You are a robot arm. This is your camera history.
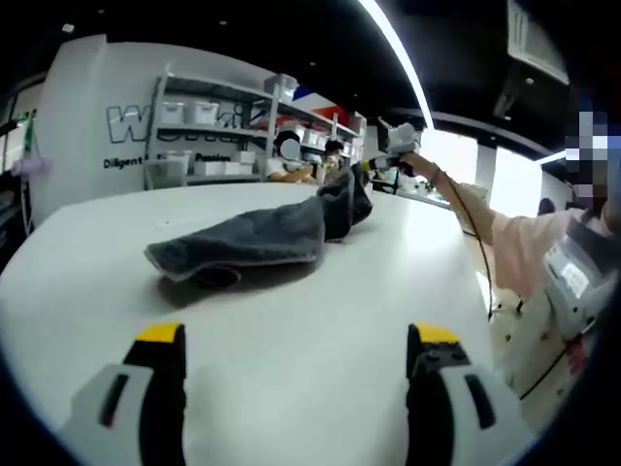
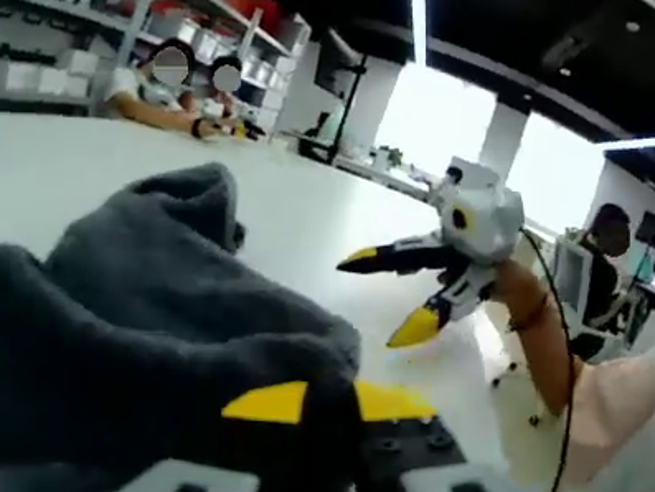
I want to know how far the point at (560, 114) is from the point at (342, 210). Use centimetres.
That's roughly 627.2 cm.
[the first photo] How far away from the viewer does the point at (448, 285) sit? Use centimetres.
The depth is 26.4 cm.
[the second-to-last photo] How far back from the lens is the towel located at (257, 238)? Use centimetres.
The depth is 27.0 cm.
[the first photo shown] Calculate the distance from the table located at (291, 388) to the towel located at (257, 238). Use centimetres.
Somewhere around 19.5 cm.
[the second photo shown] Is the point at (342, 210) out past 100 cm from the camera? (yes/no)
no
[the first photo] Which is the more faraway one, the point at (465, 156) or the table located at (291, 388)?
I'd go with the point at (465, 156).
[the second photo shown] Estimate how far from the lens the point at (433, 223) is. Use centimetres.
About 115.7 cm from the camera.
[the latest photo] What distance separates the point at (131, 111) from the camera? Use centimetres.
About 109.9 cm from the camera.
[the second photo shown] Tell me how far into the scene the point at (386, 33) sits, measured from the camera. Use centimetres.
It's about 502.7 cm away.
